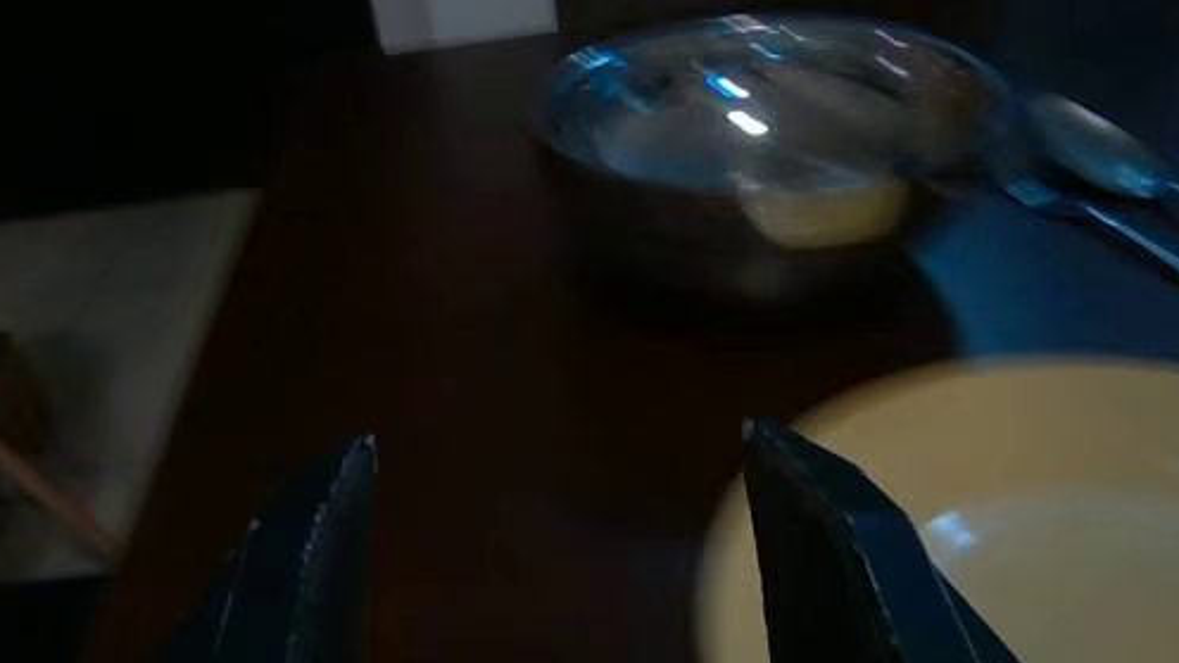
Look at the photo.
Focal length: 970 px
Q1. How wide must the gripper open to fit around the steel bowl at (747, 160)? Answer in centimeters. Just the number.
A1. 14.0

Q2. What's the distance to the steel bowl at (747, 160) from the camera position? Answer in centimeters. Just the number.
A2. 37.9

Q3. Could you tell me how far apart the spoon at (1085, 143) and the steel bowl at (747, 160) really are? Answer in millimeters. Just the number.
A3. 142

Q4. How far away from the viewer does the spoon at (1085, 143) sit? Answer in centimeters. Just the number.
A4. 39.1

